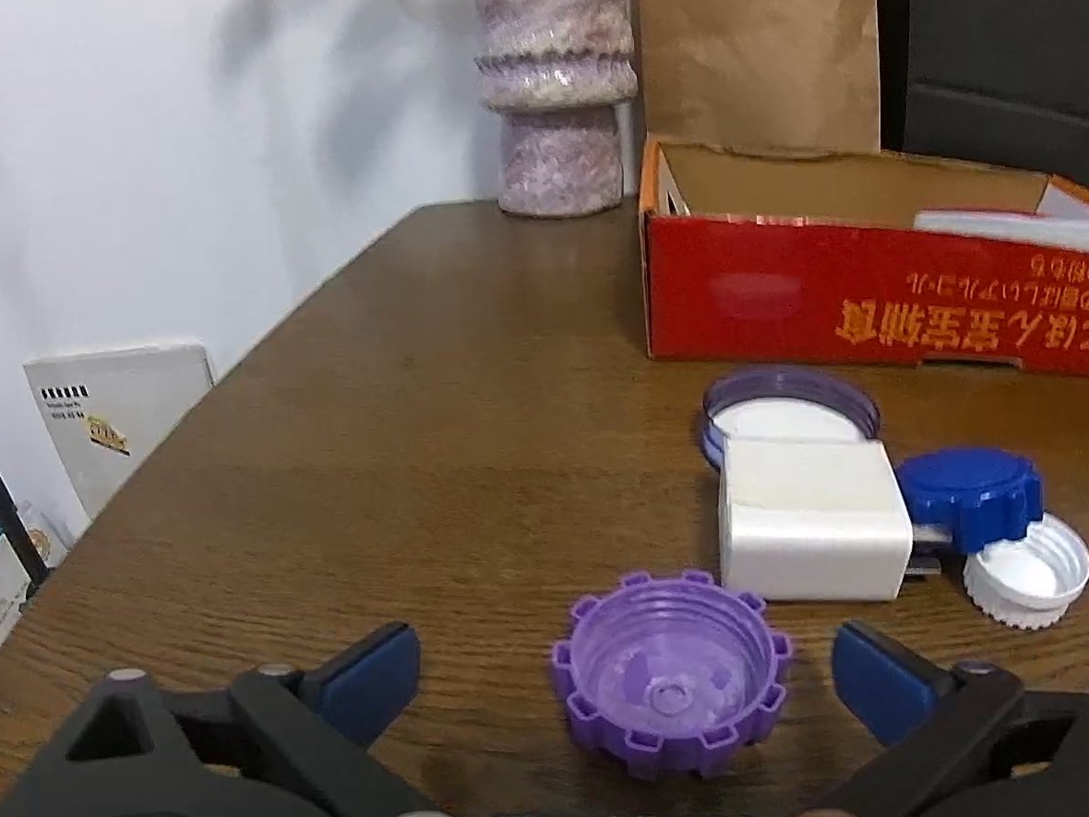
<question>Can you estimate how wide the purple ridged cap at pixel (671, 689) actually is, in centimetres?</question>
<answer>About 5.1 centimetres, judging by the image.</answer>
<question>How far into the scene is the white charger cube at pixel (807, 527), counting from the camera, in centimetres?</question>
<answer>Its depth is about 17.5 centimetres.</answer>
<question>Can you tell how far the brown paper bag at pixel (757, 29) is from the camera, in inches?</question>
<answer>Somewhere near 18.8 inches.</answer>
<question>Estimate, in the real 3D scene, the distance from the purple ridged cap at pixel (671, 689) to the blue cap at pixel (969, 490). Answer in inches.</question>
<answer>Roughly 4.1 inches.</answer>
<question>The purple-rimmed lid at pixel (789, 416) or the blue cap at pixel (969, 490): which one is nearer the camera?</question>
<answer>It looks like the blue cap is nearer.</answer>
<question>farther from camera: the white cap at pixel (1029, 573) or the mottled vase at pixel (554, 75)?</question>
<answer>It would be the mottled vase.</answer>
